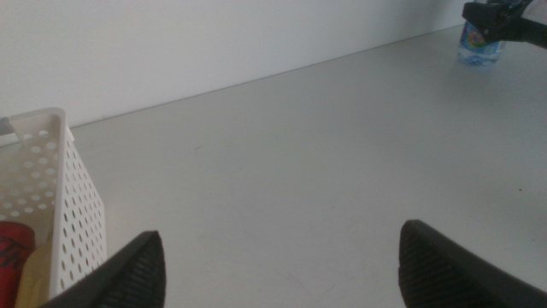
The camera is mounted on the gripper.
Prompt: Compute the distance between the fingertips and the red can seen at (15, 251). Answer in millimetres. Just the number.
Response: 373

Prompt: Which way is the dustbin seen at (73, 205) from the fingertips, left or right, and how far (millimetres)? Just the number. Use signs: + is right.
Response: -187

